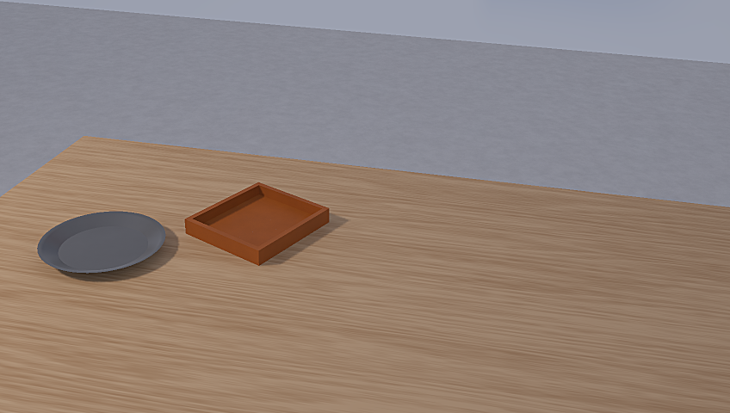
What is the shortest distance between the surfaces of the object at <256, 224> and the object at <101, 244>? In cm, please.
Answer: 2.5 cm
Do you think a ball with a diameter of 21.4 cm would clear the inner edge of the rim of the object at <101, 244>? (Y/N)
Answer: N
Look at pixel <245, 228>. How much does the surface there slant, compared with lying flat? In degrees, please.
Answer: 0°
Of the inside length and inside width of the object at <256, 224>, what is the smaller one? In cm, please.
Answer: 10.4 cm
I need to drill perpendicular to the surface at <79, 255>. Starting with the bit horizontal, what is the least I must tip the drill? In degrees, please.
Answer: 90°
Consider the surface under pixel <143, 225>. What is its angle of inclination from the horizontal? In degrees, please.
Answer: 29°
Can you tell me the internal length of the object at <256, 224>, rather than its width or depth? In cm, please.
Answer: 11.7 cm
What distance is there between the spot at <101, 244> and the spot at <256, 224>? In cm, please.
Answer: 18.0 cm
